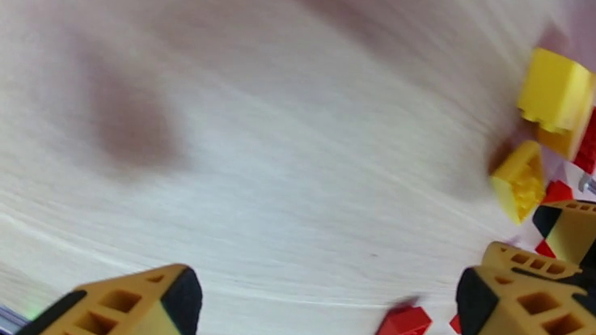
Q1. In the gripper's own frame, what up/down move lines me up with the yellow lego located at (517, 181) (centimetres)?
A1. down: 3.2

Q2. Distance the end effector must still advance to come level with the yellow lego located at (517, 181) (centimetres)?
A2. 8.6

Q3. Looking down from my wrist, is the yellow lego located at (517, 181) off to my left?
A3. No.

